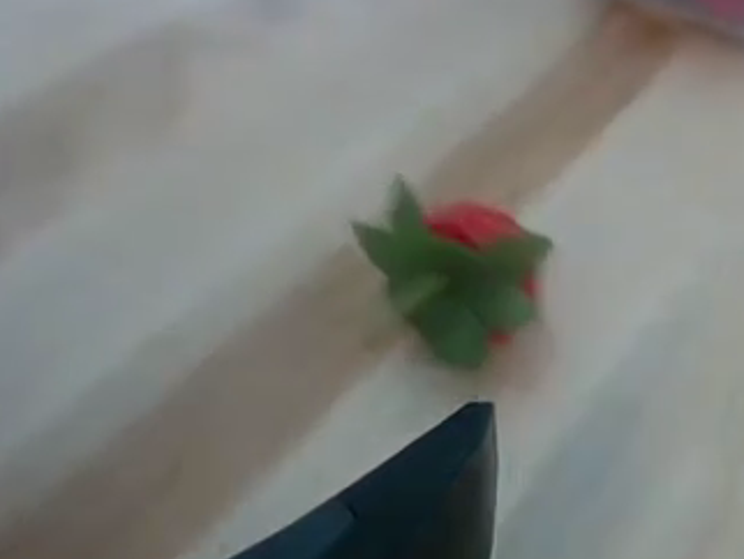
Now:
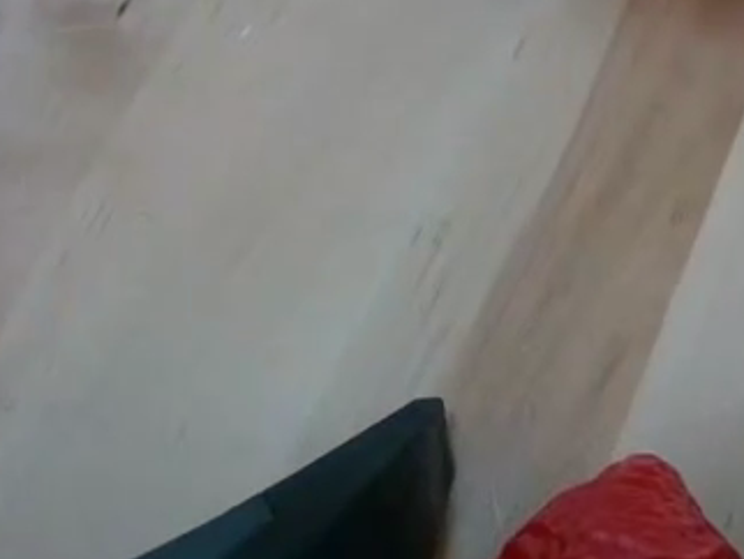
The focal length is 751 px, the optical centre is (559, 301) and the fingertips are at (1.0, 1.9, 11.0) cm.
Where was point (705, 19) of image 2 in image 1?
[630, 49]
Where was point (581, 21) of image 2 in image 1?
[551, 40]
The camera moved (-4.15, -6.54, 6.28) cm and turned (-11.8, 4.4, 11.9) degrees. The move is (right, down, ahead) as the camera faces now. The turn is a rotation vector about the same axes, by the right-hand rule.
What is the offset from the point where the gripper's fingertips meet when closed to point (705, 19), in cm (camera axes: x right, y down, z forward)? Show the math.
Match in image 1: (630, 49)
Lens distortion: small
Corrected for the turn = (630, 49) rotated by (11.8, -4.4, -11.9) degrees = (501, -141)
Disparity in x = 501 − 705 = -204 px
Pixels from centre = 501 − 559 = -58 px
Depth = (focal length × move right − pixels from centre × move ahead) ÷ disparity = (751 × (-4.15) − (-58) × 6.28) ÷ (-204) = (-3116.65 − (-364.24)) ÷ (-204) = -2752.41 ÷ (-204) = 13.5 cm
Right of the camera = (x − centre x) × depth ÷ focal length = (705 − 559) × 13.5 ÷ 751 = 2.6 cm
Down from the camera = (y − centre y) × depth ÷ focal length = (19 − 301) × 13.5 ÷ 751 = -5.1 cm
From the fingertips = (right, down, depth) − fingertips = (2.6, -5.1, 13.5) − (1.0, 1.9, 11.0) = (1.6, -7.0, 2.5) cm
Between the fingers? no
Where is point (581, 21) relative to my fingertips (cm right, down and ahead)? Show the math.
Match in image 1: (551, 40)
Lens distortion: small
Corrected for the turn = (551, 40) rotated by (11.8, -4.4, -11.9) degrees = (413, -136)
Disparity in x = 413 − 581 = -168 px
Pixels from centre = 413 − 559 = -146 px
Depth = (focal length × move right − pixels from centre × move ahead) ÷ disparity = (751 × (-4.15) − (-146) × 6.28) ÷ (-168) = (-3116.65 − (-916.88)) ÷ (-168) = -2199.77 ÷ (-168) = 13.1 cm
Right of the camera = (x − centre x) × depth ÷ focal length = (581 − 559) × 13.1 ÷ 751 = 0.4 cm
Down from the camera = (y − centre y) × depth ÷ focal length = (21 − 301) × 13.1 ÷ 751 = -4.9 cm
From the fingertips = (right, down, depth) − fingertips = (0.4, -4.9, 13.1) − (1.0, 1.9, 11.0) = (-0.6, -6.8, 2.1) cm
Between the fingers? no
